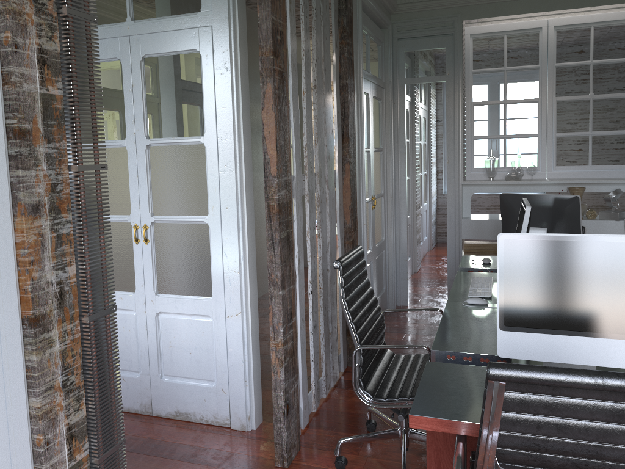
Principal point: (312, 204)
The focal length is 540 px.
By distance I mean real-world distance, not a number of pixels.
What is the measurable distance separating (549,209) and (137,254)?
96.3 inches

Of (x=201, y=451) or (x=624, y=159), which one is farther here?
(x=624, y=159)

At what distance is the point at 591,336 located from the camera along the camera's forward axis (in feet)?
5.66

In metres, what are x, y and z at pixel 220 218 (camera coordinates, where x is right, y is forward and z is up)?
(-0.49, 2.90, -0.08)

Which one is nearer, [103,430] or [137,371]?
[103,430]

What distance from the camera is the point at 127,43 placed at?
298 centimetres

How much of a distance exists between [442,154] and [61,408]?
793cm

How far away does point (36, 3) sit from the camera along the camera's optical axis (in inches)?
51.1

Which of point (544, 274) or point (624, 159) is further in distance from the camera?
point (624, 159)

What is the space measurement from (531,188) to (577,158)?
0.51m

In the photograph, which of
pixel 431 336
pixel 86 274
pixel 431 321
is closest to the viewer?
pixel 86 274

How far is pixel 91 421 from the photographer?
1457 mm

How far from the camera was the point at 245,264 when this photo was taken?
9.51ft

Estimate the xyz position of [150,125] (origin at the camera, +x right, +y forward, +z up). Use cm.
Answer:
(-90, 300, 44)

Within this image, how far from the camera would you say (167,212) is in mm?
3022

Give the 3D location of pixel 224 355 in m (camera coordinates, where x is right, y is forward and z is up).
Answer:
(-0.48, 2.97, -0.83)

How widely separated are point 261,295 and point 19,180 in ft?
15.4

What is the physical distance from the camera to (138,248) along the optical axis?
10.1ft

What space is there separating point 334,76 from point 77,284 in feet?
8.01

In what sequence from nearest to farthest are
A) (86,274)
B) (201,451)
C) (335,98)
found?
(86,274)
(201,451)
(335,98)

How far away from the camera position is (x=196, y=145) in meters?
2.92

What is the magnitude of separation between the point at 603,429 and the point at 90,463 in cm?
130

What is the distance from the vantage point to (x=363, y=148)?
3.96m
